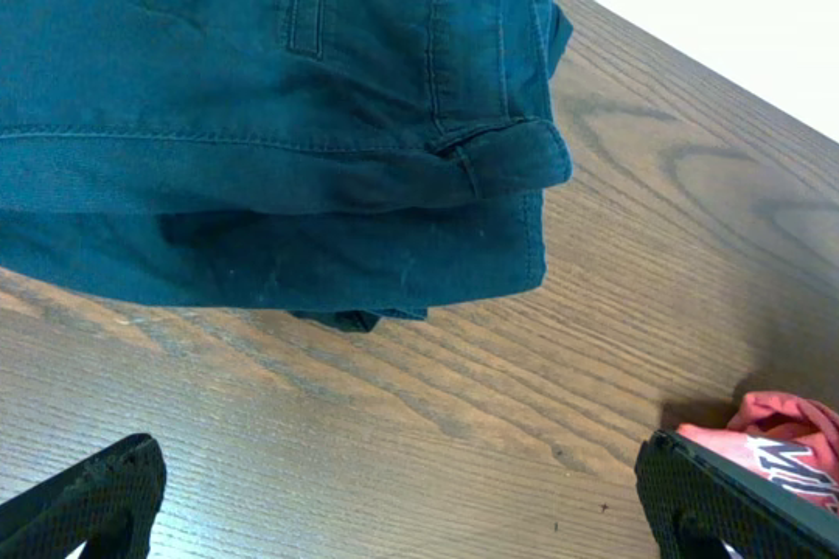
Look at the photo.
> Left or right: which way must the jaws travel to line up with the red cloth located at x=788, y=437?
right
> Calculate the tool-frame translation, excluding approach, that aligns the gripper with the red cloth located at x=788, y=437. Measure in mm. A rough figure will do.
276 mm to the right, 185 mm down
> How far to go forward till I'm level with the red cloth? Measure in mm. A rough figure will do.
201 mm
